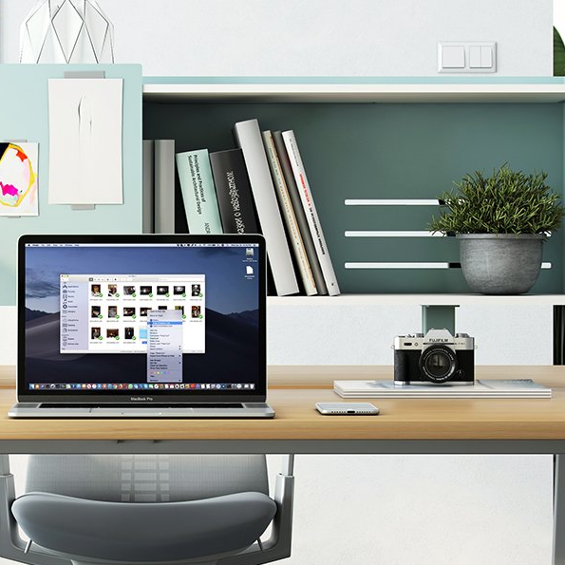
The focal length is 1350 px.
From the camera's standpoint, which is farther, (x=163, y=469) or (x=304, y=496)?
(x=304, y=496)

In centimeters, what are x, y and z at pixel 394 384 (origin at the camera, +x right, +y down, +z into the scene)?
(18, 17, 226)

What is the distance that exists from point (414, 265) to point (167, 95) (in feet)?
1.94

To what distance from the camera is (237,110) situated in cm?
267

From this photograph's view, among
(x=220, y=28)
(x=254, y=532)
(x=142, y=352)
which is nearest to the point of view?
(x=142, y=352)

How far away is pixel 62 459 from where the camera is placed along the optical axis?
8.58 ft

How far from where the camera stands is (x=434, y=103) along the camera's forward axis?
2.70m

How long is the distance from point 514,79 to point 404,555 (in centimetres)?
203

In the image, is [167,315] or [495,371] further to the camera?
[495,371]

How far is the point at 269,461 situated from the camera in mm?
3444

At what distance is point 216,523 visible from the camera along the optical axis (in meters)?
2.39

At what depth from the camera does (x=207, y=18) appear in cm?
409

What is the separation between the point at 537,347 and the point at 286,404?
231cm

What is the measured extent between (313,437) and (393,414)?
0.55ft

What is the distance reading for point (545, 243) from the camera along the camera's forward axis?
2.63 meters

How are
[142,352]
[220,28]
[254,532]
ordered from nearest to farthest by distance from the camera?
[142,352] < [254,532] < [220,28]

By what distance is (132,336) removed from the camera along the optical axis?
1.95m

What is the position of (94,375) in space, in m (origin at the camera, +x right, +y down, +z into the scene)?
(-0.27, 0.13, 1.94)

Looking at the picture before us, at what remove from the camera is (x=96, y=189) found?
227cm

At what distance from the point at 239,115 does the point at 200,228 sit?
13.4 inches

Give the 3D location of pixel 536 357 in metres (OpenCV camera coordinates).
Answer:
(0.77, 0.23, 4.20)

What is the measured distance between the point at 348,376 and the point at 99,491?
0.54 meters

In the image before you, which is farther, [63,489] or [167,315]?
[63,489]
